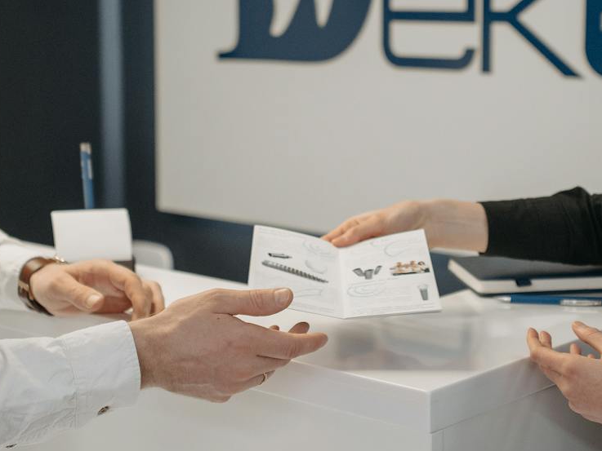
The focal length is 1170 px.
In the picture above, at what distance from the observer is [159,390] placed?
1.84 metres

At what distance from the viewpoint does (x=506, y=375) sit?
1595mm

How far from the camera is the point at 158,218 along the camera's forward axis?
18.2ft

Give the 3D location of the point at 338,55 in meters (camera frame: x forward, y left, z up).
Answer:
(4.72, -0.15, 0.69)

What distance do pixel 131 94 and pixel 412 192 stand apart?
167cm

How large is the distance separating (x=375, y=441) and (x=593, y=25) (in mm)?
2721

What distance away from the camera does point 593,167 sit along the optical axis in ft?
13.2

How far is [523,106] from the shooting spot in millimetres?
4188

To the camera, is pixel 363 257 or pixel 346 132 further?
pixel 346 132

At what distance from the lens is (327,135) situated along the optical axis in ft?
15.8

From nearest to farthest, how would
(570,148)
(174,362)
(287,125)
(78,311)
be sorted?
(174,362) < (78,311) < (570,148) < (287,125)

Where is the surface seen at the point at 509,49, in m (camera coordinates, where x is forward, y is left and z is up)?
(4.18, -0.76, 0.64)

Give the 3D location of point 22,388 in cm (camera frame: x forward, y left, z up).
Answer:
(143, 33, -19)

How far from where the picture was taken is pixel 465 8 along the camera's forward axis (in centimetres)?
429

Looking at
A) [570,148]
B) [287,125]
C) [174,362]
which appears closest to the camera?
[174,362]

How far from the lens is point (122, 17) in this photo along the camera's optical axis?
5.53 metres

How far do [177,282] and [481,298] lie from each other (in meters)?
0.55

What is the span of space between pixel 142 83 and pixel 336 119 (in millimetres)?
1164

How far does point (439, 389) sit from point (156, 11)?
4.13m

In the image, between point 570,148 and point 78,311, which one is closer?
point 78,311

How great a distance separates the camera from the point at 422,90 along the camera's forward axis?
4.47 metres

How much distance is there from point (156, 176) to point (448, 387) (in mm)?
4132

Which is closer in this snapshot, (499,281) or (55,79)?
(499,281)
